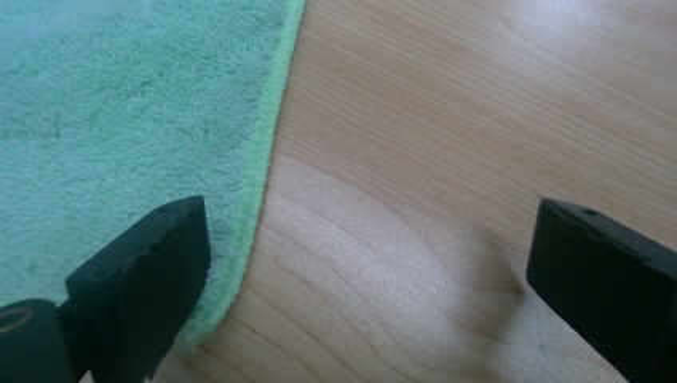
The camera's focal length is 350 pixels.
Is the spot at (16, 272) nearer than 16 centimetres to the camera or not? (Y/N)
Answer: Y
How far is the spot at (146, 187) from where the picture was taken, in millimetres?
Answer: 92 millimetres
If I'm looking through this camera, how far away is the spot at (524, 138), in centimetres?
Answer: 12.2 centimetres
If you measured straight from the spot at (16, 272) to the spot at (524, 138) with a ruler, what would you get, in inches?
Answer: 6.4 inches
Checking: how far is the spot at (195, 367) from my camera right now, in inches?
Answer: 3.5 inches
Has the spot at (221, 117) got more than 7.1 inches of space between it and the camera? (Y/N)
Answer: N
